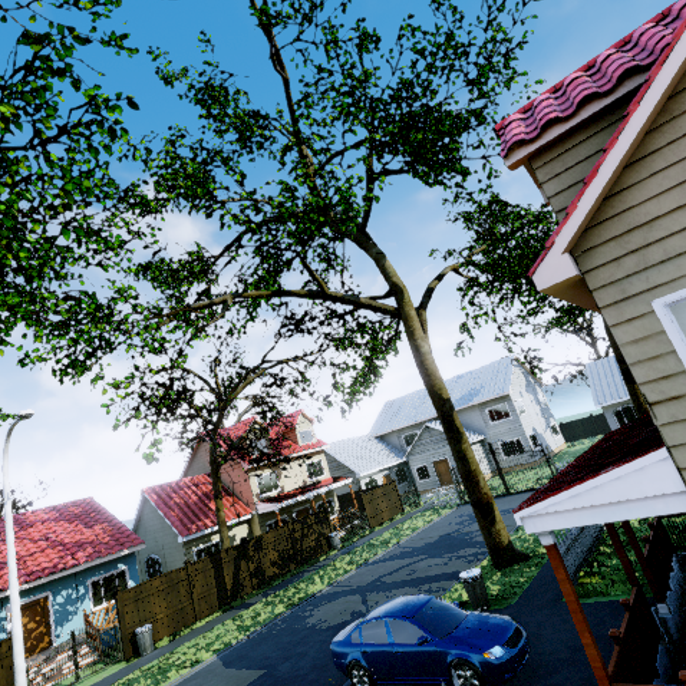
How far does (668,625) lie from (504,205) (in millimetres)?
21004

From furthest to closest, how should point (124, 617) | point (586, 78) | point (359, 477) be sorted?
1. point (359, 477)
2. point (124, 617)
3. point (586, 78)

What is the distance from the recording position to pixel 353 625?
12.2 m

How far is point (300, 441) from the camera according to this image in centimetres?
3566

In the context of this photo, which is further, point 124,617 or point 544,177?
point 124,617

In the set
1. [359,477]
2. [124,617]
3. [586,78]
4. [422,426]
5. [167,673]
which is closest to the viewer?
[586,78]

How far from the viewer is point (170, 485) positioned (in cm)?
3015

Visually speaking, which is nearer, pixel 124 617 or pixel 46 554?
pixel 124 617

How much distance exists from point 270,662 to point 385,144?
19.3m

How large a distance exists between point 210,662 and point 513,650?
37.1ft

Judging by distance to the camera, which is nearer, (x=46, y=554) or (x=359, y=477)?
(x=46, y=554)

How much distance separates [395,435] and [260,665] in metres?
33.7

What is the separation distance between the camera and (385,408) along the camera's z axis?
52.2 metres

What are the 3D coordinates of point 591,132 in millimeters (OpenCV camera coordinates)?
(3414, -2914, 6394)

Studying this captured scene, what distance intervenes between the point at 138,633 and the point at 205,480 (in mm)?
13977

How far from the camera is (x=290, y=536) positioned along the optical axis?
87.1ft

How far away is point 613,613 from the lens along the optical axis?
35.8 feet

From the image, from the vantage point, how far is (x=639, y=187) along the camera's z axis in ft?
18.7

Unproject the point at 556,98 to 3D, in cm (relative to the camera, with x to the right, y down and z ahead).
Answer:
(333, -387, 724)

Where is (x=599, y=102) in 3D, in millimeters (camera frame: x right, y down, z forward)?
(3420, -3241, 6211)

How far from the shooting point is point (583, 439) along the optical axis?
47979mm

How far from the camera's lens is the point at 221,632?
727 inches

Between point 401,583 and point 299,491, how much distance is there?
14.9m
